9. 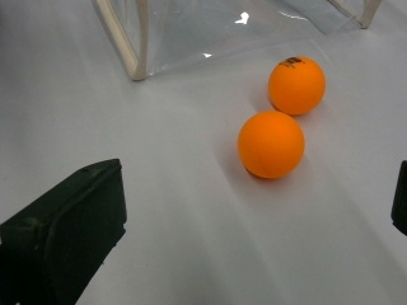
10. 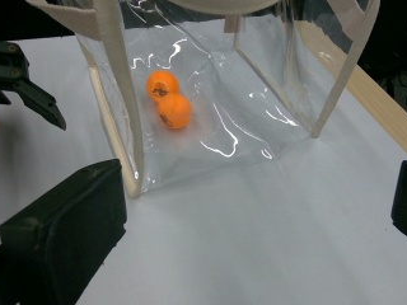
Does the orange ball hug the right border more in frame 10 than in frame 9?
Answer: no
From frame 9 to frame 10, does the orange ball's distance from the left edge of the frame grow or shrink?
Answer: shrink
